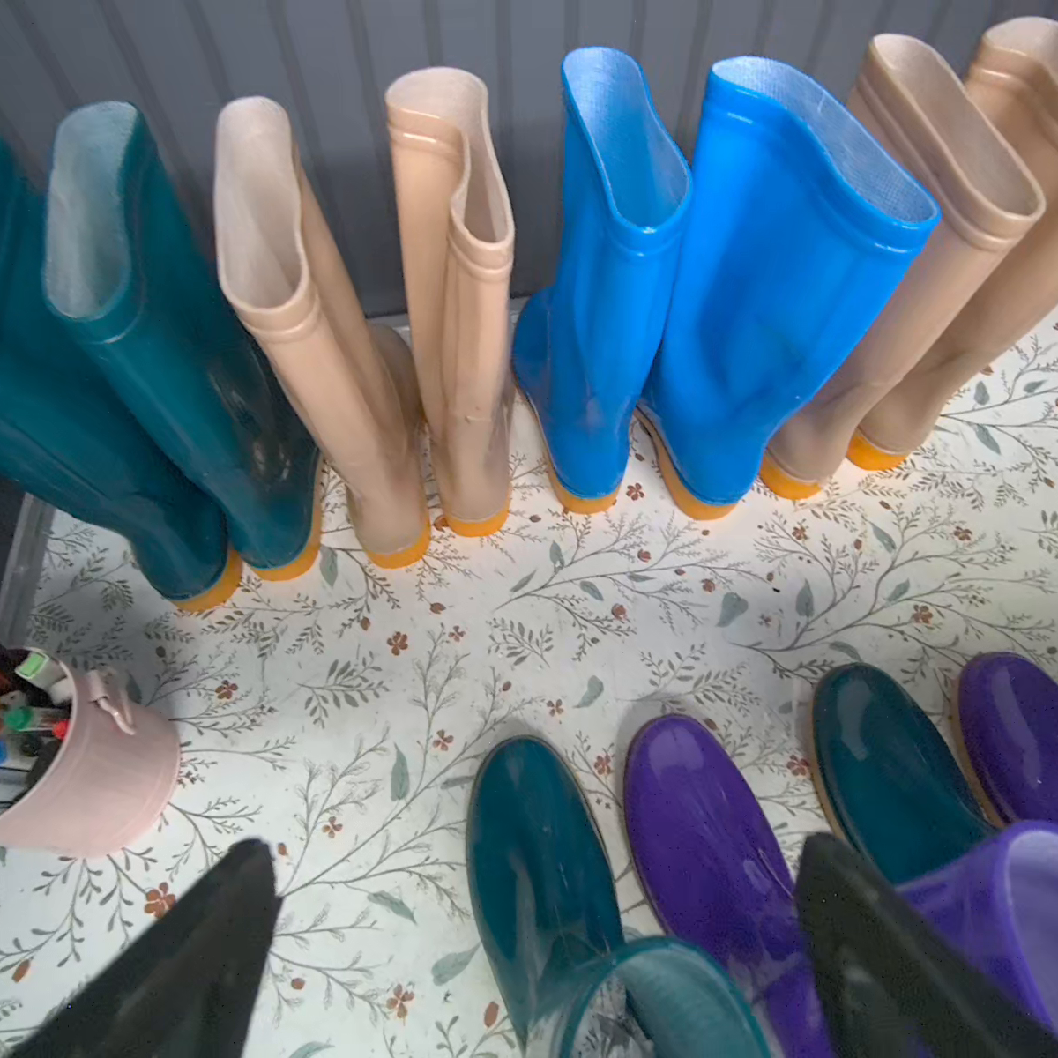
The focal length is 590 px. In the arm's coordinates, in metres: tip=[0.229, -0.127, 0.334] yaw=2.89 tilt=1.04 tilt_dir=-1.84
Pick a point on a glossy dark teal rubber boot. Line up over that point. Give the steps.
Glossy dark teal rubber boot: at (529, 898)
Going straight down, the gripper lands at: (523, 910)
Gap right in the image ≈ 0.003 m
Gap up in the image ≈ 0.005 m
Image right, in the arm's axes = (cos(yaw), sin(yaw)) = (cos(2.89), sin(2.89)) = (-0.969, 0.249)
Image up, in the arm's axes = (-sin(yaw), cos(yaw)) = (-0.249, -0.969)
Move = gap right × image right + gap up × image up = 0.003 × (-0.969, 0.249) + 0.005 × (-0.249, -0.969) = (-0.004, -0.004) m
New position = tip + move = (0.229, -0.127) + (-0.004, -0.004) = (0.225, -0.131) m
Distance to move = √((-0.004)² + (-0.004)²) = 0.006 m
Lined up already (within 0.02 m)? 0.006 < 0.02, so yes
